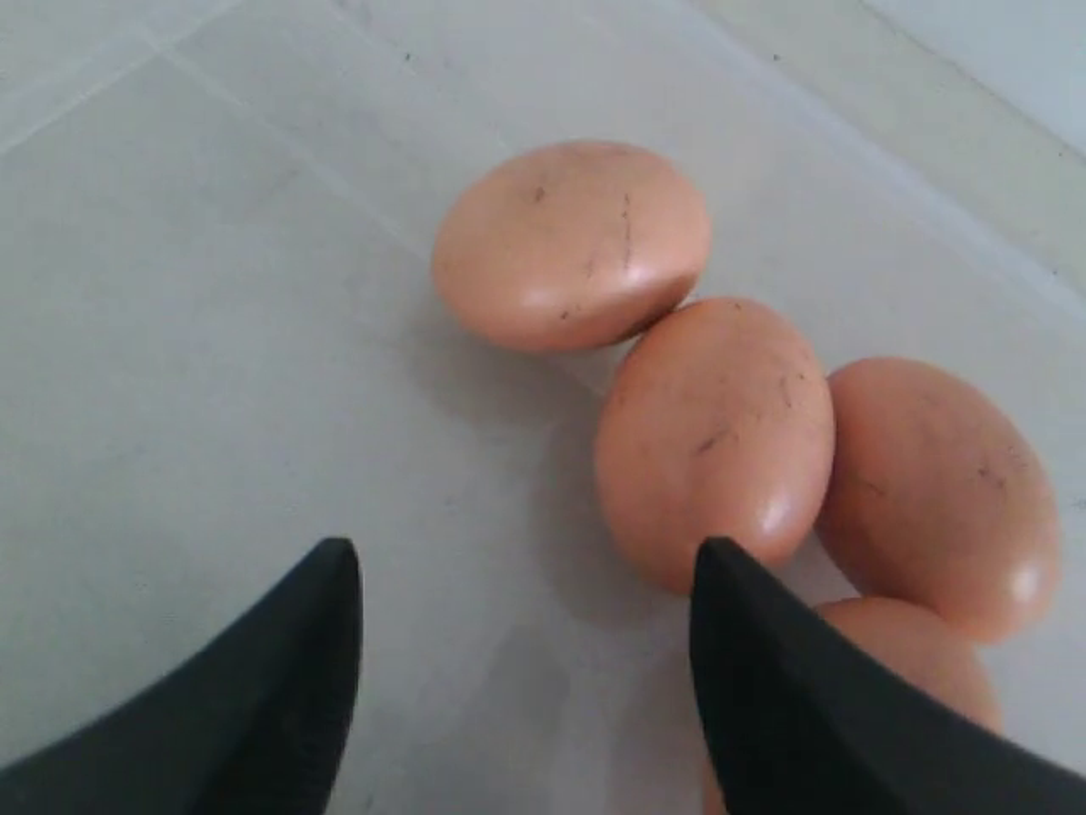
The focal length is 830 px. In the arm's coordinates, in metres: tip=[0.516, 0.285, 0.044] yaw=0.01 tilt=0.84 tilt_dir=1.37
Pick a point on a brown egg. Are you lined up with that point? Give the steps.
Brown egg: pixel (564, 253)
Going straight down, the gripper lands at: (475, 645)
Error right in the image ≈ 0.006 m
Error up in the image ≈ 0.064 m
Image right, in the arm's axes = (cos(yaw), sin(yaw)) = (cos(0.01), sin(0.01)) = (1.000, 0.010)
Image up, in the arm's axes = (-sin(yaw), cos(yaw)) = (-0.010, 1.000)
Move = error right · image right + error up · image up = 0.006 · (1.000, 0.010) + 0.064 · (-0.010, 1.000) = (0.005, 0.064) m
Goal = tip + move = (0.516, 0.285) + (0.005, 0.064) = (0.521, 0.349) m
Distance to move = √(0.005² + 0.064²) = 0.064 m
Lined up (within 0.02 m)? 0.064 ≥ 0.02, so no
